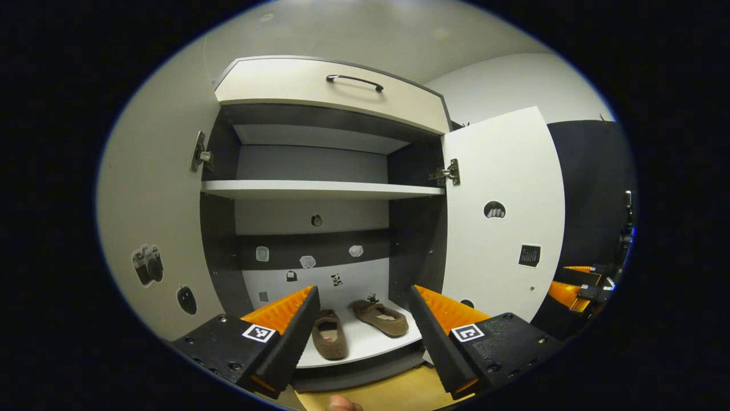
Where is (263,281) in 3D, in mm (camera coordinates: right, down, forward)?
(-309, 252, 445)

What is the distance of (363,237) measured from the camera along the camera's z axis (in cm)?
59.7

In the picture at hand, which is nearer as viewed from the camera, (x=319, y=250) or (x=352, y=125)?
(x=352, y=125)

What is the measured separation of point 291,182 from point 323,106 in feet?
0.55

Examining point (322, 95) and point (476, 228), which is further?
point (476, 228)

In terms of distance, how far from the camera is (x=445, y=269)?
397 millimetres

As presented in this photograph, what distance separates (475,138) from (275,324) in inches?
17.48

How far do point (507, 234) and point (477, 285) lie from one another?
5.66 inches

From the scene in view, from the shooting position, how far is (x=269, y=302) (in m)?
0.44

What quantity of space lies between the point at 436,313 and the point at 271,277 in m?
0.52

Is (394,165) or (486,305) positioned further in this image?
(394,165)

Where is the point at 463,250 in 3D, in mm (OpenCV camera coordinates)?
(216, 106, 352)

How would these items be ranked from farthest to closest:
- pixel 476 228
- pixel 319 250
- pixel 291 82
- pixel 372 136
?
pixel 319 250 > pixel 372 136 > pixel 476 228 > pixel 291 82

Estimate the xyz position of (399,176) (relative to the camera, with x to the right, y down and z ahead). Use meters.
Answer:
(0.110, -0.118, 0.577)

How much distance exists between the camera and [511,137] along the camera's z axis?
0.23 meters

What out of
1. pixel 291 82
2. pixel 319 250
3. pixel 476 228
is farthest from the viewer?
pixel 319 250

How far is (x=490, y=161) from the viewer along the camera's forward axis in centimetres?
28.7

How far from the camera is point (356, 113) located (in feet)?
1.00

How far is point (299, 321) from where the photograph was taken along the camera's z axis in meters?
0.09

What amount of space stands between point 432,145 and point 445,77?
6.206 feet

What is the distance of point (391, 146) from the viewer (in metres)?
0.53

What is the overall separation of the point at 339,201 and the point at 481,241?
0.42 meters

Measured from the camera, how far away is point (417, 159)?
492 millimetres
